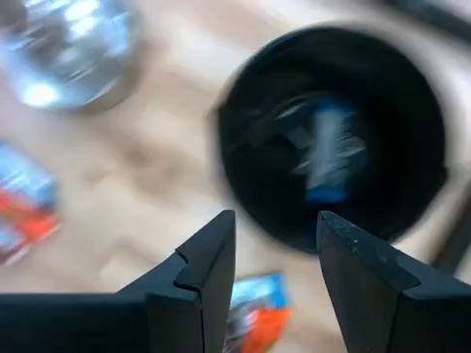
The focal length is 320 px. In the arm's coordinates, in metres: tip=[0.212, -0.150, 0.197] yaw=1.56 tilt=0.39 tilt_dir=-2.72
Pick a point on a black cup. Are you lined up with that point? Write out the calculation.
Black cup: at (336, 137)
Spot straight below the gripper: (301, 193)
Gap right in the picture ~ 0.031 m
Gap up in the picture ~ 0.052 m
Picture right, in the arm's axes = (cos(yaw), sin(yaw)) = (cos(1.56), sin(1.56)) = (0.011, 1.000)
Picture up, in the arm's axes = (-sin(yaw), cos(yaw)) = (-1.000, 0.011)
Move = gap right * picture right + gap up * picture up = 0.031 * (0.011, 1.000) + 0.052 * (-1.000, 0.011) = (-0.052, 0.032) m
New position = tip + move = (0.212, -0.150) + (-0.052, 0.032) = (0.160, -0.118) m
Length of the move = sqrt((-0.052)**2 + 0.032**2) = 0.061 m
Lined up (within 0.02 m)? 0.061 >= 0.02, so no
